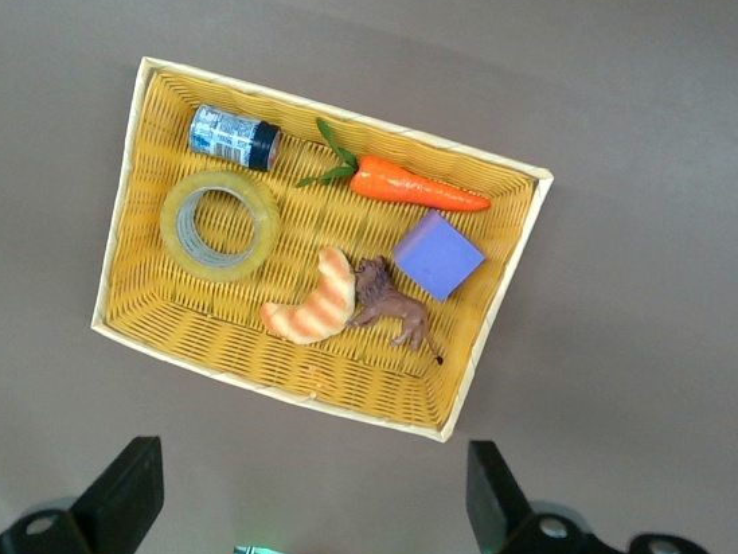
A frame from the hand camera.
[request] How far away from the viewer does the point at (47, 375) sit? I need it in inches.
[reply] 23.9 inches
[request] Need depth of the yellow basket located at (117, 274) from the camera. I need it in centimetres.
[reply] 50.7 centimetres
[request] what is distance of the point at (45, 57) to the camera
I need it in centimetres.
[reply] 51.7 centimetres
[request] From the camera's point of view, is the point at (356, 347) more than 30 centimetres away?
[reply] yes
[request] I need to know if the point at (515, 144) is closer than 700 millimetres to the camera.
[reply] yes
